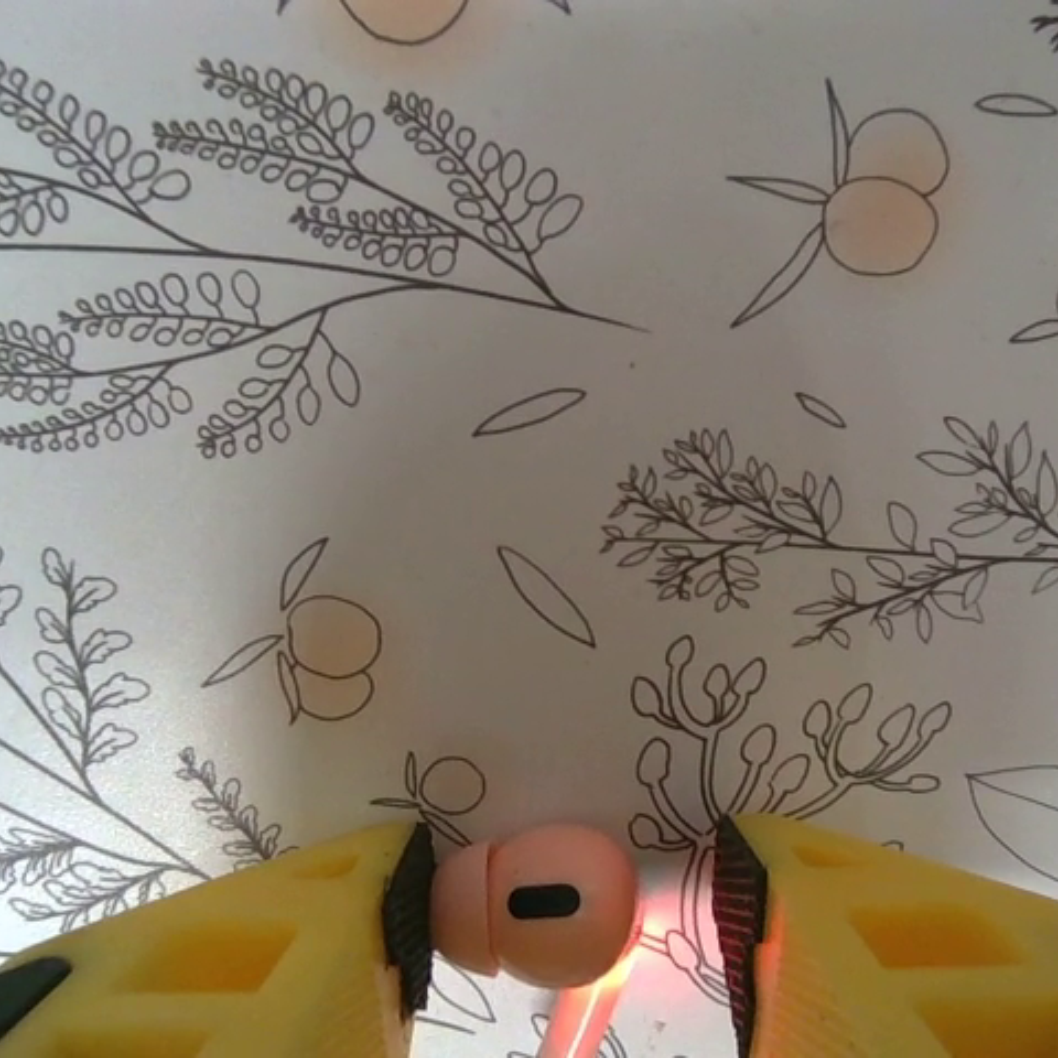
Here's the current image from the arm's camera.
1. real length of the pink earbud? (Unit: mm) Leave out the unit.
22
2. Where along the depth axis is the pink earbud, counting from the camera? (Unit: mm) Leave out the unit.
87
